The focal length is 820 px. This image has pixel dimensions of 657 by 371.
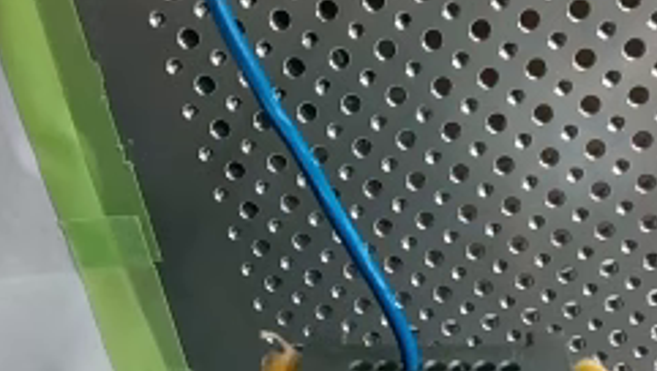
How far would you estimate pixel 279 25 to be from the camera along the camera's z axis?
356mm

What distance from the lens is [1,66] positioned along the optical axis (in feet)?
1.25

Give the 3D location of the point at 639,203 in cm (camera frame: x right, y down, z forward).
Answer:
(13.9, 0.7, 35.6)

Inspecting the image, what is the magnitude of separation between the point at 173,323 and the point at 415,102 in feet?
0.56

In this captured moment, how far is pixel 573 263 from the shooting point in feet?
1.22

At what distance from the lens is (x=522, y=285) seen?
38.4cm

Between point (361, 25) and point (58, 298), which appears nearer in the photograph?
point (361, 25)

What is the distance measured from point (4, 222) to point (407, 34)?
0.707ft

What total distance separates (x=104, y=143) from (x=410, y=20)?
148mm

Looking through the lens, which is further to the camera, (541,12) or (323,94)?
(323,94)

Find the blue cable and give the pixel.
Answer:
(295, 145)

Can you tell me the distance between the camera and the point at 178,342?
1.393 ft

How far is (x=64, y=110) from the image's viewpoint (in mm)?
383

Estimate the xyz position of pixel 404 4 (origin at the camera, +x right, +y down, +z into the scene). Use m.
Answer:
(0.031, -0.073, 0.339)

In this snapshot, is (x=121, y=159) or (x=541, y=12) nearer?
(x=541, y=12)

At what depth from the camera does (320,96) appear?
36.1cm

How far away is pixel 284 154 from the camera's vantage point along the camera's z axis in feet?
1.23

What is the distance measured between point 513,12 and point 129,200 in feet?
0.64
